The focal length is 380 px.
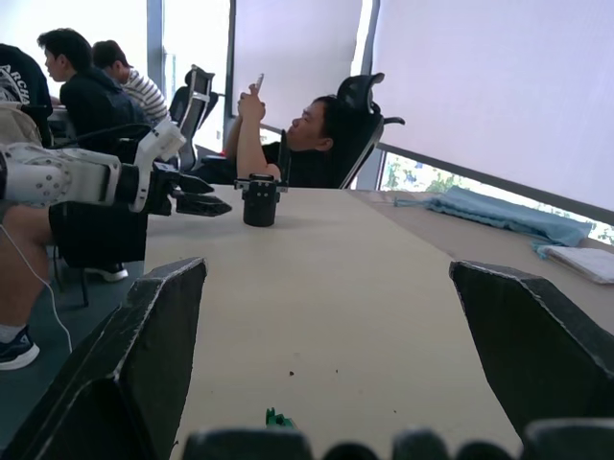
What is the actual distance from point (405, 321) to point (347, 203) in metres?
0.41

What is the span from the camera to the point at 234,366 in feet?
0.87

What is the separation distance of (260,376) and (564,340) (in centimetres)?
22.6

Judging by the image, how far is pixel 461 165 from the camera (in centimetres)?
118.6

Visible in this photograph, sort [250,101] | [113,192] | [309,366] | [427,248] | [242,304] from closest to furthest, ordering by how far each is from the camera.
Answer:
[309,366] → [242,304] → [113,192] → [427,248] → [250,101]

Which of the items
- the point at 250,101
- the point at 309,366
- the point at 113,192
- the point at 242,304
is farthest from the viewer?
the point at 250,101

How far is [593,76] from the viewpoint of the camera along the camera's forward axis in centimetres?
87.7

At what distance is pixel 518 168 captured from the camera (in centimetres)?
101.5

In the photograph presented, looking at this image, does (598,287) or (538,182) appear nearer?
(598,287)

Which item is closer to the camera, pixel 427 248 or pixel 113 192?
pixel 113 192

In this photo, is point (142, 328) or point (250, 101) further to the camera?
point (250, 101)

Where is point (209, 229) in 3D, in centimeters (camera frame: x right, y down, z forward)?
(-13.4, 0.0, 49.9)

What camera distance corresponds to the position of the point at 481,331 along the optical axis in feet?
0.30

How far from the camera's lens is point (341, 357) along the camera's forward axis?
29.0cm

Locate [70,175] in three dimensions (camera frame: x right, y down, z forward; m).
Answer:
(-0.264, -0.060, 0.409)

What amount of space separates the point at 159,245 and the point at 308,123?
0.95 m

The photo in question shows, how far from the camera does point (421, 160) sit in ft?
4.42

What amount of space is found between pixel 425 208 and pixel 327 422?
1.997 feet

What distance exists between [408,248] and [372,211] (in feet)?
0.58

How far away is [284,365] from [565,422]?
228 millimetres

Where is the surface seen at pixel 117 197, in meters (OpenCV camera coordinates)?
(-0.232, -0.038, 0.448)

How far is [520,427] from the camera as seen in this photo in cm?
7.8

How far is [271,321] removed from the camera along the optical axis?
0.32 meters
